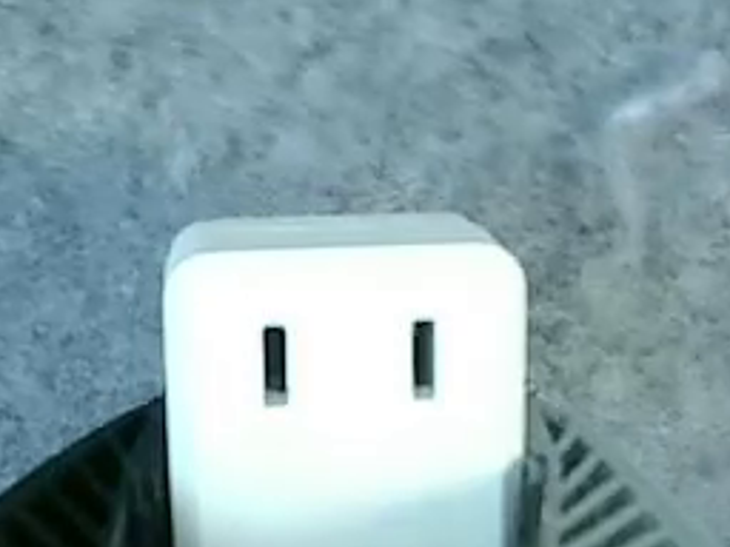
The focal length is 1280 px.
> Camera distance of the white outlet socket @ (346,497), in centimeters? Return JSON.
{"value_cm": 11.6}
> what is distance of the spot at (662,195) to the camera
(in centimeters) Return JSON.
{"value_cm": 16.2}
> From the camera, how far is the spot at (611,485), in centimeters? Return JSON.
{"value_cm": 11.5}
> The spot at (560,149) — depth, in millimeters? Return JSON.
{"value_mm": 156}
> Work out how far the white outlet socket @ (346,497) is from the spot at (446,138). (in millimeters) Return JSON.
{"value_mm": 53}
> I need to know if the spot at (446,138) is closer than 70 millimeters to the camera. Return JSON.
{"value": false}
